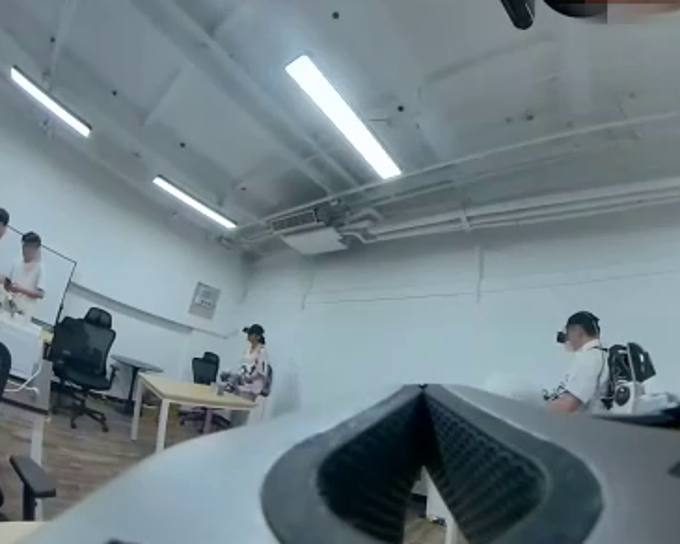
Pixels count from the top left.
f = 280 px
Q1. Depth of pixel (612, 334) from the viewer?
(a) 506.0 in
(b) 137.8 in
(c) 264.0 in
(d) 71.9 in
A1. d

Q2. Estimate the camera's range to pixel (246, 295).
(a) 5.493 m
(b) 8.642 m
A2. a

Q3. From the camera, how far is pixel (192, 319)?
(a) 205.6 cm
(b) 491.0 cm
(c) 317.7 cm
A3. b

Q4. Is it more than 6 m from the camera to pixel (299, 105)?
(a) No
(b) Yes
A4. a

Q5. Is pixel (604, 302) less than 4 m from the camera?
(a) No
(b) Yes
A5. b

